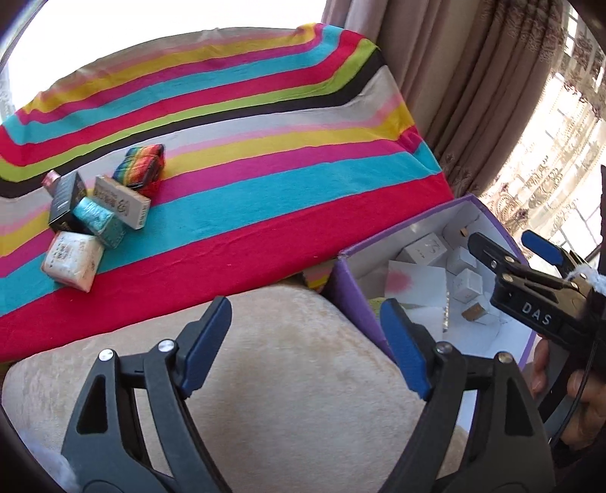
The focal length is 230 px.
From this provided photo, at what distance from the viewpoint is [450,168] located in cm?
82.3

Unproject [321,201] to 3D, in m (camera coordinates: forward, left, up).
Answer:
(0.256, -0.017, 0.039)

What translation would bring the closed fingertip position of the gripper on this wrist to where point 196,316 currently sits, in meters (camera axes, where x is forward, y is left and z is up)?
(0.014, 0.077, -0.021)

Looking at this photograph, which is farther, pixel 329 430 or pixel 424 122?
pixel 424 122

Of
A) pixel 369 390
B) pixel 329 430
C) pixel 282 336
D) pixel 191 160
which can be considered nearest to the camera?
pixel 329 430

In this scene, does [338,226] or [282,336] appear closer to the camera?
[282,336]

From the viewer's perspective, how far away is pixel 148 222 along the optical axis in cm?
20.3

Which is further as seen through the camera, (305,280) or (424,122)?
(424,122)

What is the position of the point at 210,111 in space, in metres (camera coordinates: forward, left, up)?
(0.359, 0.177, 0.232)

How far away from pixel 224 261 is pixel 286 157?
0.552ft

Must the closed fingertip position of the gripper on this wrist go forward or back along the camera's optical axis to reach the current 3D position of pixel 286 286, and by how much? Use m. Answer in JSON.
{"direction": "forward", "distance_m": 0.067}

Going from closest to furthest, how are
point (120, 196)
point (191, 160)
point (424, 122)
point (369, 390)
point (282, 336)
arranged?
point (369, 390)
point (282, 336)
point (120, 196)
point (191, 160)
point (424, 122)

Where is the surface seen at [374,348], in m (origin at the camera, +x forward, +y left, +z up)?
(0.155, -0.050, -0.083)

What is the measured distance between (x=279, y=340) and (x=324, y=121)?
37.4 cm

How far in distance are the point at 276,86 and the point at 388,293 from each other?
1.492 ft

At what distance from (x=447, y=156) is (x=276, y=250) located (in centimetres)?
92.0

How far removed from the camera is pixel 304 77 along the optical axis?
0.44 m

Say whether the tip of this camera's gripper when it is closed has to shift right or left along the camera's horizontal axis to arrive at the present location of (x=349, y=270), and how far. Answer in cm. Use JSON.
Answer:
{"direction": "right", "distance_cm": 3.8}

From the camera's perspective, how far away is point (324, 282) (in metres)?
0.23

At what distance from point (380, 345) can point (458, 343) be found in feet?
0.71

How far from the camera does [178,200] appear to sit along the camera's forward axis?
0.740 ft

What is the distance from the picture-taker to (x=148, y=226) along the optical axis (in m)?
0.20

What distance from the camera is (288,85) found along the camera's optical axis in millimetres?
430

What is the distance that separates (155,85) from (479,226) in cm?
72.0

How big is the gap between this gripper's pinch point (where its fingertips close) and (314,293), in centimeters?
7.6

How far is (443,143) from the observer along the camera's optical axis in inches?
31.56

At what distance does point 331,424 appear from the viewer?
0.290 ft
